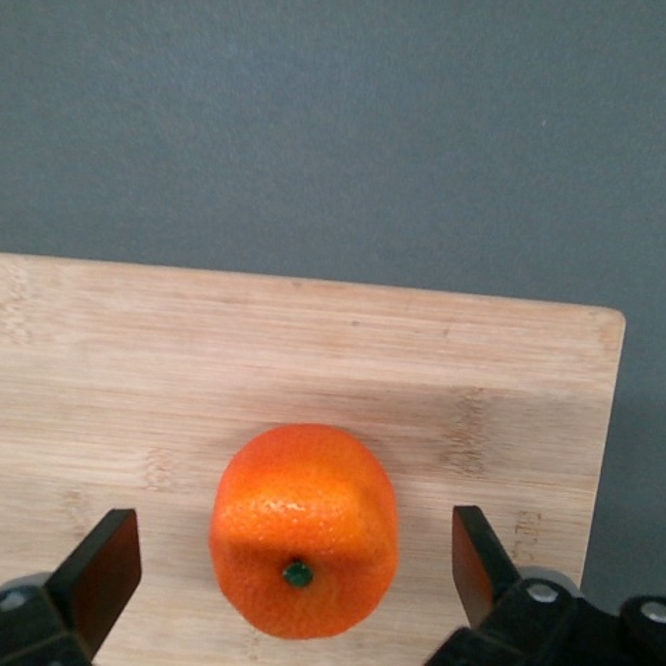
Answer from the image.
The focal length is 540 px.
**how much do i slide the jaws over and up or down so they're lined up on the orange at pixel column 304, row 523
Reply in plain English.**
0.2 centimetres to the right and 0.5 centimetres up to line up with the orange at pixel column 304, row 523.

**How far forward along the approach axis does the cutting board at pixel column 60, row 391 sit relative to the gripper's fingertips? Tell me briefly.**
5.8 centimetres ahead.

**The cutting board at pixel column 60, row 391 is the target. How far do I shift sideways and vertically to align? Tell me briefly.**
You'd go 10.1 centimetres to the left and 3.5 centimetres up.

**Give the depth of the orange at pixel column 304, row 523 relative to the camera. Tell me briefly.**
I'd say 16.6 centimetres.

